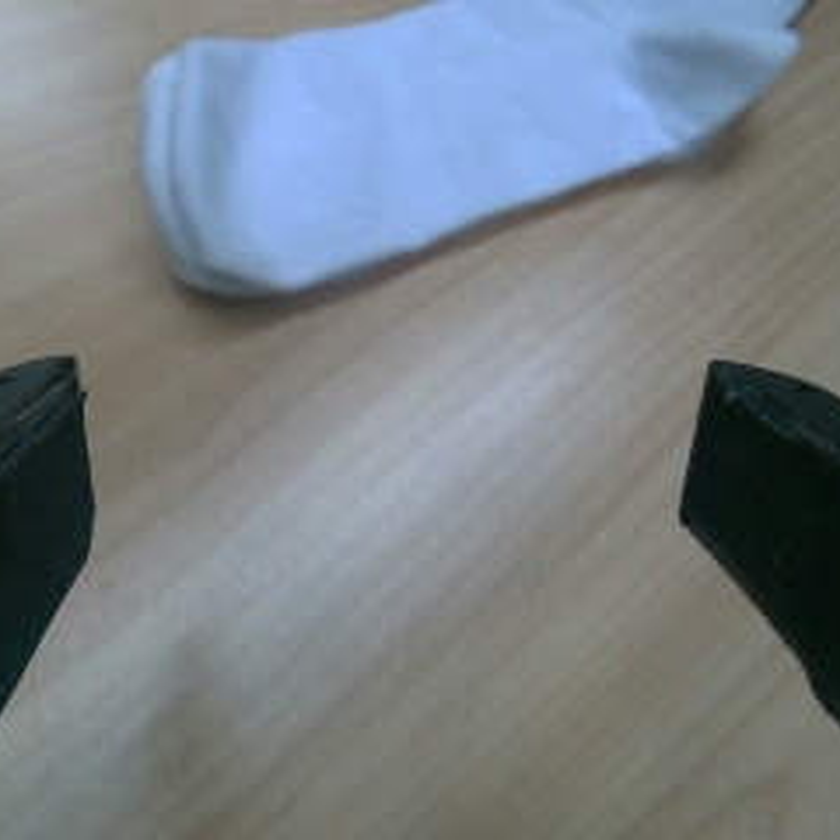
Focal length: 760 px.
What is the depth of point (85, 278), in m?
0.185
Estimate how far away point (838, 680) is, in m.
0.078
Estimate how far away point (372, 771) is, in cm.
13.6
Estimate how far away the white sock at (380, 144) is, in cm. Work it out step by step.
Real span ≈ 16.9 cm
Opposite edges: (150, 181), (768, 83)
Span in the image = sqrt((768 - 150)^2 + (181 - 83)^2) = 626 px
Distance from the camera = focal length * real span / span in the image = 760 * 16.9 / 626 = 20.5 cm
